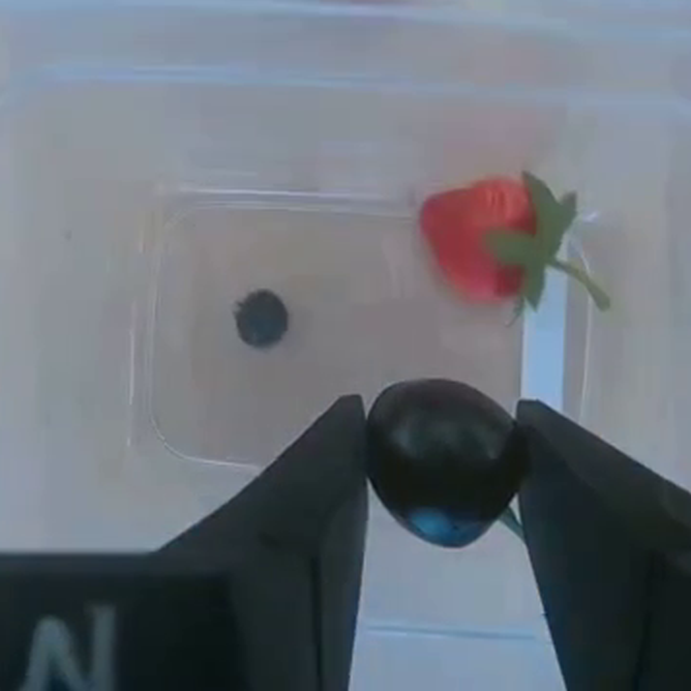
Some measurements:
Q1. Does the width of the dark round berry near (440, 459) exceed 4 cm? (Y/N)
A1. N

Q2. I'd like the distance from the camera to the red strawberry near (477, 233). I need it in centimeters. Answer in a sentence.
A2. The depth is 16.2 cm.

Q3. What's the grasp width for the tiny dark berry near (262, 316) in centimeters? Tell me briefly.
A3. roughly 1.5 cm

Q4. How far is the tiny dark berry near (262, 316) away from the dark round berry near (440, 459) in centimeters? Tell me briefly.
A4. Around 10.2 cm, point to point.

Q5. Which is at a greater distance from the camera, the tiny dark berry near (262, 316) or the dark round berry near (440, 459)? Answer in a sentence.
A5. The tiny dark berry lies farther out.

